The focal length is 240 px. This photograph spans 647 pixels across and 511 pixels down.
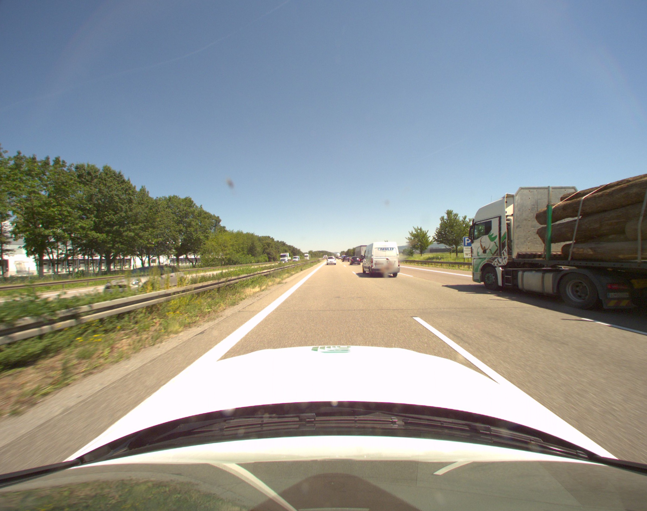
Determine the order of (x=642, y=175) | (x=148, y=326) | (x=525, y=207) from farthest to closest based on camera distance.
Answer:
(x=525, y=207), (x=642, y=175), (x=148, y=326)

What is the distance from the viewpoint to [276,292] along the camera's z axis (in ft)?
33.5

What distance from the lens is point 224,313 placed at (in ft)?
22.6

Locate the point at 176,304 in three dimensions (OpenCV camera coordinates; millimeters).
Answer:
(-4020, 1323, 6406)

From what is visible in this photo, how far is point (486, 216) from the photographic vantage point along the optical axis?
10517mm

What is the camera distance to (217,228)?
75397 millimetres

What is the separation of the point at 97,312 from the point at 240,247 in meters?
76.2

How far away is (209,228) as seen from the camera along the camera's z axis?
6712cm

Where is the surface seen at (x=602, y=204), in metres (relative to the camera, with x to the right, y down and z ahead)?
(7.25, -1.29, 6.40)

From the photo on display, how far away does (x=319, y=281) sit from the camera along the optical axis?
1471 cm

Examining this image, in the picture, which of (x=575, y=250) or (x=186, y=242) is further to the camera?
(x=186, y=242)

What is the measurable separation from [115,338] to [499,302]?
9.53m

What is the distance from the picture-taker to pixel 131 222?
143 feet

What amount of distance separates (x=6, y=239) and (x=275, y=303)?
4816 cm

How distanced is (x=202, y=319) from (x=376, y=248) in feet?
38.6

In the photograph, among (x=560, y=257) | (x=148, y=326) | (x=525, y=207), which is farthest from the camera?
(x=525, y=207)

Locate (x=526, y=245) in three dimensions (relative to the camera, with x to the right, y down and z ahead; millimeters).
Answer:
(6822, -291, 8338)

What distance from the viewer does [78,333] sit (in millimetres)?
4021

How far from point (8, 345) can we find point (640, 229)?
11972 mm

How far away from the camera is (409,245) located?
5429cm

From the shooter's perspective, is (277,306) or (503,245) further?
(503,245)

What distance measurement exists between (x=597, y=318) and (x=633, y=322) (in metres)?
0.50

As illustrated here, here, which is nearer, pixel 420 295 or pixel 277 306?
pixel 277 306
